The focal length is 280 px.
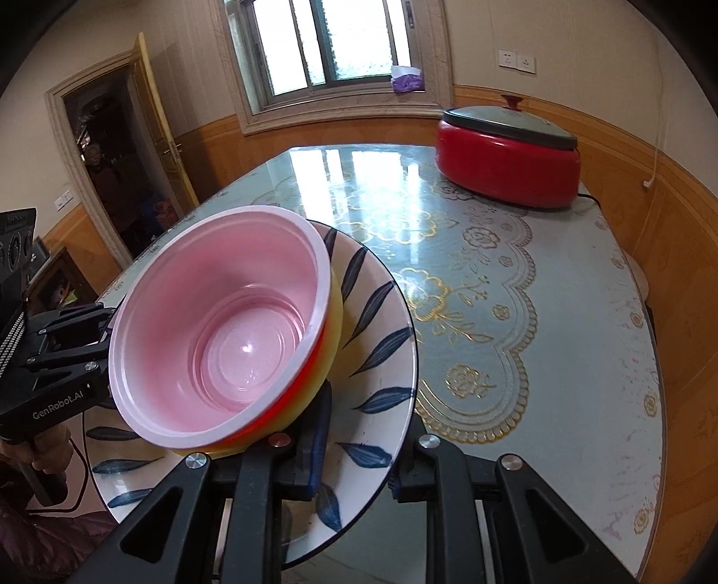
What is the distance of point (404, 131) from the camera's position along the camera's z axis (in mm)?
1180

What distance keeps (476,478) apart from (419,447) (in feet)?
0.07

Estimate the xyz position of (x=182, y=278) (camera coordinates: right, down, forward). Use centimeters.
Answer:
(-9.5, -1.9, 13.3)

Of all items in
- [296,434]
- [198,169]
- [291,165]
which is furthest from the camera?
[198,169]

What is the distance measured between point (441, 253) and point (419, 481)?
32.0cm

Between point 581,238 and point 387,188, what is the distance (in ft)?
1.24

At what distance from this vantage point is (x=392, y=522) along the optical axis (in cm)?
15.7

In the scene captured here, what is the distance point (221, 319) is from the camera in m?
0.15

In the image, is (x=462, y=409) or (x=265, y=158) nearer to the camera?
(x=462, y=409)

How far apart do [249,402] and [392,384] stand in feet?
0.23

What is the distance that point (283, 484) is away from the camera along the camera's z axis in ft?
0.21

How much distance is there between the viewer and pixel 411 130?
1.16m

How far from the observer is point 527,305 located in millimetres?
266

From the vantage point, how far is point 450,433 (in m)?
0.20

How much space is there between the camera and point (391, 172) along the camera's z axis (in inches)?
22.05

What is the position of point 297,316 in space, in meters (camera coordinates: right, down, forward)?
(-0.028, 0.001, 0.138)

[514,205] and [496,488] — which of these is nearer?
[496,488]

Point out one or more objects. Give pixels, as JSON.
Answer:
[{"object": "window", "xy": [332, 45]}]
